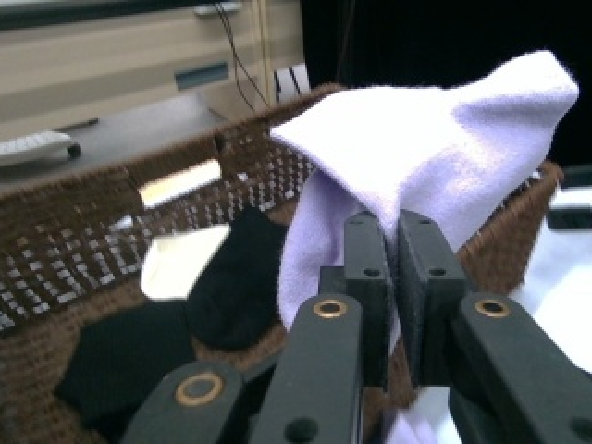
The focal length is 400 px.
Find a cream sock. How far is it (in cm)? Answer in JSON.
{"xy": [180, 265], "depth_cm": 35.3}
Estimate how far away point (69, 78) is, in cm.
126.8
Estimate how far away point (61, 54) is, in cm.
122.6
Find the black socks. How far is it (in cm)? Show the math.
Position in the image: (228, 278)
Opposite edges: (209, 347), (282, 225)
Apparent size = sqrt((282 - 209)^2 + (347 - 225)^2) = 142 px
Actual size: about 12.3 cm
Depth = focal length * actual size / apparent size = 400 * 12.3 / 142 = 34.6 cm
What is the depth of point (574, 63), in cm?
112.5
